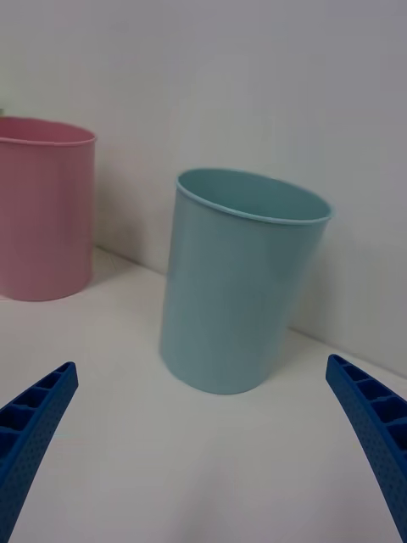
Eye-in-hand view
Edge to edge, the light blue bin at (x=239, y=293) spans 5.5 in.
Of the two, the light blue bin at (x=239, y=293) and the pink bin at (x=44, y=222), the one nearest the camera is the light blue bin.
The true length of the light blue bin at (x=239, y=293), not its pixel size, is 10.4 in.
